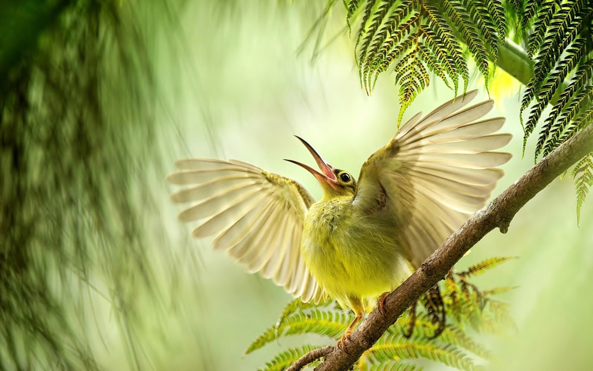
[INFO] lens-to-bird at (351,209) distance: 32.2 cm
